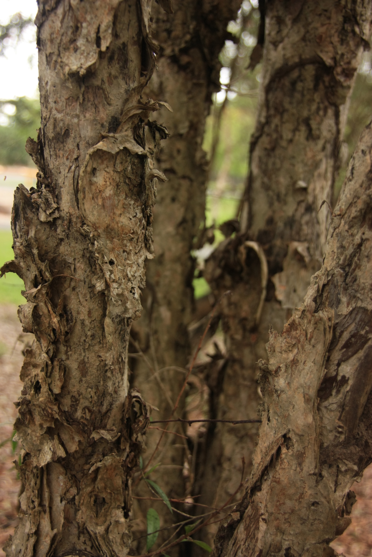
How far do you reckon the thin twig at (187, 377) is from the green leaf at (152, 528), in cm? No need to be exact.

15

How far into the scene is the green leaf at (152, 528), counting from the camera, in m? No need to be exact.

0.48

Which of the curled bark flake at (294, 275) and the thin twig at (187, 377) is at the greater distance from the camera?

curled bark flake

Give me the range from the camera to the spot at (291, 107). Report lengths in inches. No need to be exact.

22

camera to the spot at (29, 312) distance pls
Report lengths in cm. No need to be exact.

36

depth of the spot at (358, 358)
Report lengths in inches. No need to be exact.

13

